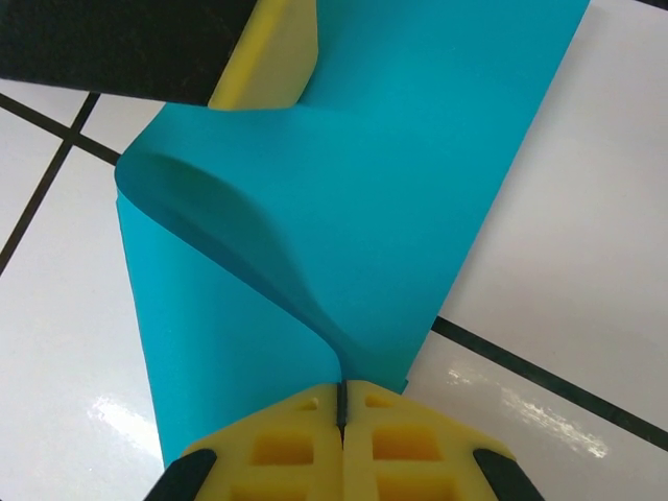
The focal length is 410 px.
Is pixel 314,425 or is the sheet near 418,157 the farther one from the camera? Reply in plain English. In terms of distance to the camera, between pixel 314,425 and the sheet near 418,157 the larger belongs to the sheet near 418,157.
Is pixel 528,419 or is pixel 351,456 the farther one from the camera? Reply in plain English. In terms of distance to the camera, between pixel 528,419 and pixel 351,456 the larger belongs to pixel 528,419.
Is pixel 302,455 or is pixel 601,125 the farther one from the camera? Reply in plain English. In terms of distance to the camera, between pixel 302,455 and pixel 601,125 the larger belongs to pixel 601,125.
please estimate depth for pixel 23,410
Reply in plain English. Pixel 23,410 lies at roughly 116 millimetres from the camera.
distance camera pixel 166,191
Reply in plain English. From the lens, pixel 166,191 is about 114 millimetres away.
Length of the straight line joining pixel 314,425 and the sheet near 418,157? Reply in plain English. The straight-line distance between pixel 314,425 and the sheet near 418,157 is 69 millimetres.
